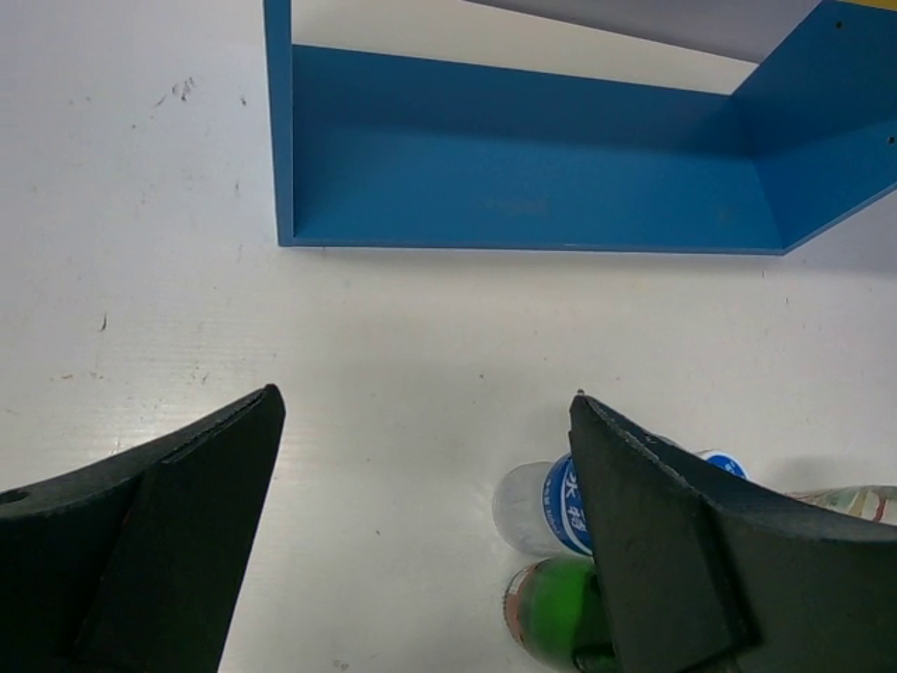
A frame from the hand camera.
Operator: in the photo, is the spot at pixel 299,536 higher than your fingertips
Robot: no
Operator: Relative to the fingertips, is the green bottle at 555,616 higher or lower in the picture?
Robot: lower
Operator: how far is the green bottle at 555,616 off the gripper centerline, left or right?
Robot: 0.069 metres right
